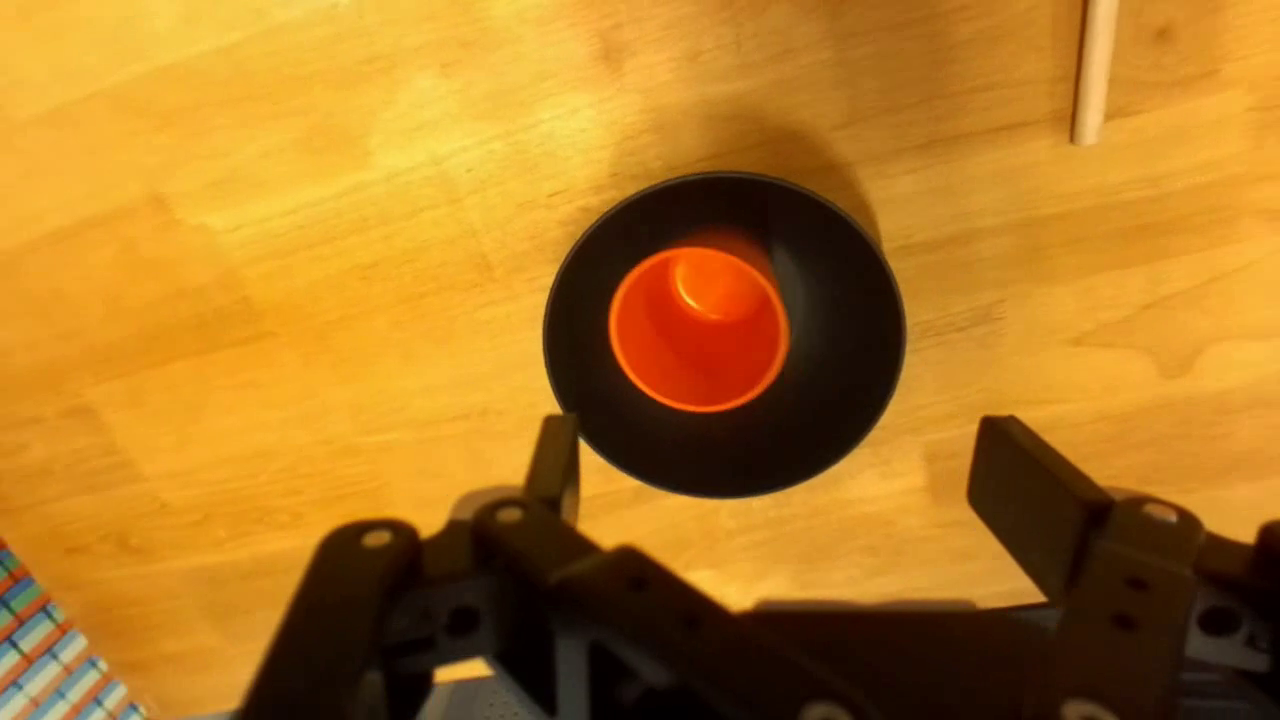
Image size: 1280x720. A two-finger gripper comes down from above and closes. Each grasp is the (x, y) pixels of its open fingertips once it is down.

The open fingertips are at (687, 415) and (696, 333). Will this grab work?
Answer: Yes

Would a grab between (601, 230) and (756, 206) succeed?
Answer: No

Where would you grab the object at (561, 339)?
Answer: [[665, 138], [687, 291]]

